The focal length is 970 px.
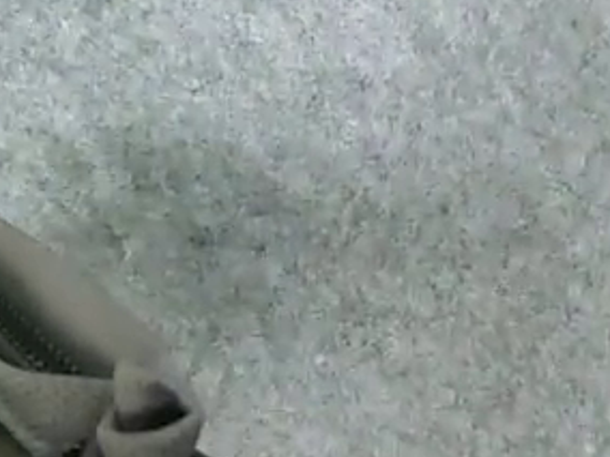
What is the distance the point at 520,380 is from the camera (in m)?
0.329

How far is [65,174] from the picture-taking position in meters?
0.276

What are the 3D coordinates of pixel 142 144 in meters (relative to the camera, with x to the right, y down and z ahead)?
(-0.047, -0.025, 0.284)

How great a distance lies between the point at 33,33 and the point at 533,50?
158 millimetres

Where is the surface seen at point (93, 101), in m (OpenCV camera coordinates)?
(-0.061, -0.037, 0.281)

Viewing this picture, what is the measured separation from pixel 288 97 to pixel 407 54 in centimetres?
4.1

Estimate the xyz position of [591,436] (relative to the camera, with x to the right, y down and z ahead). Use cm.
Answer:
(9.5, 7.0, 33.8)

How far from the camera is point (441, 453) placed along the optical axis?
31.9 centimetres

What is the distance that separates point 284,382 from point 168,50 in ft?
0.350

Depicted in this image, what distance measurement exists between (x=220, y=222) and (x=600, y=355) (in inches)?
5.46

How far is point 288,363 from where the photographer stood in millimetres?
302

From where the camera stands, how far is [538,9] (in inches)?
12.96

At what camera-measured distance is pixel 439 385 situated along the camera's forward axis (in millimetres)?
319

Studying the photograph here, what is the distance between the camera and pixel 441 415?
1.046 feet

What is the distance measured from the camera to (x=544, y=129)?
33.1cm

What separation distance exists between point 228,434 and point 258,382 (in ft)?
0.060

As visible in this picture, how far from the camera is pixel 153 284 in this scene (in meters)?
0.283
